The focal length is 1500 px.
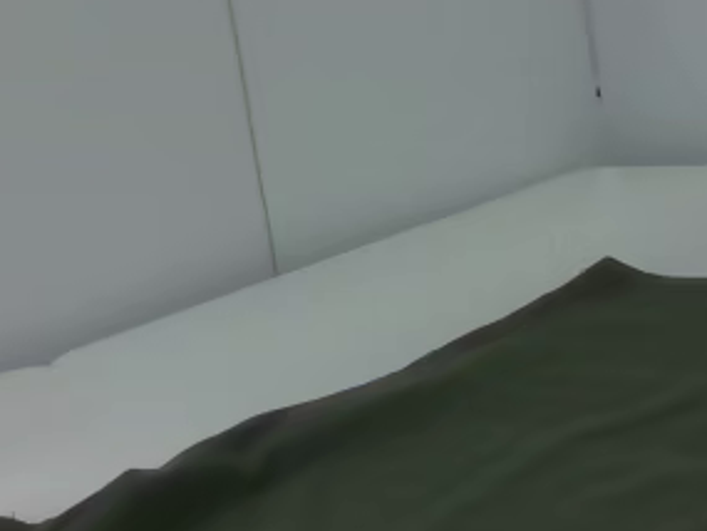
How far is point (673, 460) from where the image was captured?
1.979ft

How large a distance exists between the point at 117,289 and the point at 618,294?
354mm

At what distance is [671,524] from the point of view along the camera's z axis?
0.543m

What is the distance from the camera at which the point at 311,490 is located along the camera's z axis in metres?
0.628

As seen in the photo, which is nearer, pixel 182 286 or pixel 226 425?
pixel 226 425

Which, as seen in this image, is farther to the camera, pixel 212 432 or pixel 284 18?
pixel 284 18

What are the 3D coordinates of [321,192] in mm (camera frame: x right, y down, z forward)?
(-25, -56, 1156)

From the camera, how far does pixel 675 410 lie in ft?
2.170

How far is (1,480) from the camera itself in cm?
72.3

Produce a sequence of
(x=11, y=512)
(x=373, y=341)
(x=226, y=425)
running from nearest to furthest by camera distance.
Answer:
(x=11, y=512)
(x=226, y=425)
(x=373, y=341)

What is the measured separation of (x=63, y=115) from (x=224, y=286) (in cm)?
18.2

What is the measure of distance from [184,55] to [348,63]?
15.6cm

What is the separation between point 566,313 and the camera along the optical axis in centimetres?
84.6

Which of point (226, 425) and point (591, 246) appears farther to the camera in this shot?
point (591, 246)

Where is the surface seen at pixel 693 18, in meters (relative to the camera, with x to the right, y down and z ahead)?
(0.280, -0.204, 1.246)

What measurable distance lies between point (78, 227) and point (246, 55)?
19.3cm

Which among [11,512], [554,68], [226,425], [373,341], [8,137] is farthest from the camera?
[554,68]

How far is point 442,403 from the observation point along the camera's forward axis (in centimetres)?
71.7

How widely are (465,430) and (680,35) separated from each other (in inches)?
26.66

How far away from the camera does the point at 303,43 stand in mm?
1137

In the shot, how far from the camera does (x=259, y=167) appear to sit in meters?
1.114

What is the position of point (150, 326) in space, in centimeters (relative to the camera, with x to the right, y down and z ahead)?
(-13.6, 4.1, 100.4)

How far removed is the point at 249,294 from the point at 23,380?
0.646ft
